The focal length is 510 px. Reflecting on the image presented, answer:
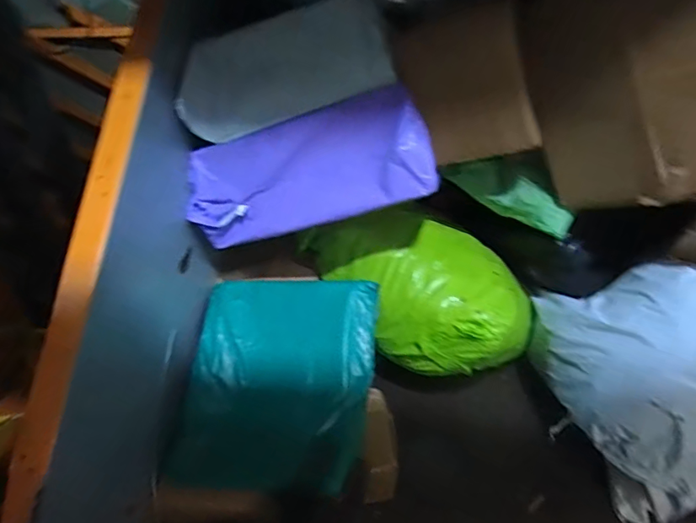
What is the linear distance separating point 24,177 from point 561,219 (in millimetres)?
2122

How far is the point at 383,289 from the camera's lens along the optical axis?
68.7 centimetres

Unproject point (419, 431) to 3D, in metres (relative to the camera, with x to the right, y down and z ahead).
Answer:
(0.100, 0.238, 0.716)

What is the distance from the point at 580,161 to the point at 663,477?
0.35 meters

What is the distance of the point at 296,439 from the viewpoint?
0.61 meters

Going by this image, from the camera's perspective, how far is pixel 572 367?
61.5 cm

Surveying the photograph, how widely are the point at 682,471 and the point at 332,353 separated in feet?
1.33

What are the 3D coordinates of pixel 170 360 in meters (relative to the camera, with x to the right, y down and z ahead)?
(-0.218, 0.122, 0.627)

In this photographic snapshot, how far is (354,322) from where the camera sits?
2.209 feet

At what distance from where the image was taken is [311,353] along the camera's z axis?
0.67m

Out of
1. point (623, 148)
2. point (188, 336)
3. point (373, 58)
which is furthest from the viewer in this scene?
point (188, 336)

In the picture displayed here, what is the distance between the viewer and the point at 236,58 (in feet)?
2.00

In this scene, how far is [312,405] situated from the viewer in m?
0.63

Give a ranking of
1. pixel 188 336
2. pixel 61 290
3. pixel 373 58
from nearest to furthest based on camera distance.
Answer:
pixel 61 290 → pixel 373 58 → pixel 188 336

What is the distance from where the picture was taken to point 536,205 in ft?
2.03

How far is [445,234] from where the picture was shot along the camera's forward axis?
71.3cm

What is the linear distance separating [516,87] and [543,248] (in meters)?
0.22

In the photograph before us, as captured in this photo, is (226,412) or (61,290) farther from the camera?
(226,412)

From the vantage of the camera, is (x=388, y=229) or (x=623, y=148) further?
(x=388, y=229)

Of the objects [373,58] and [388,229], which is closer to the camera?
[373,58]

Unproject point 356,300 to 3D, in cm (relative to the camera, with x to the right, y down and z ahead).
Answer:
(1.1, 5.3, 68.6)

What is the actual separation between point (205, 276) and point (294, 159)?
0.709 feet

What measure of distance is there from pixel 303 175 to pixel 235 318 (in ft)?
0.71
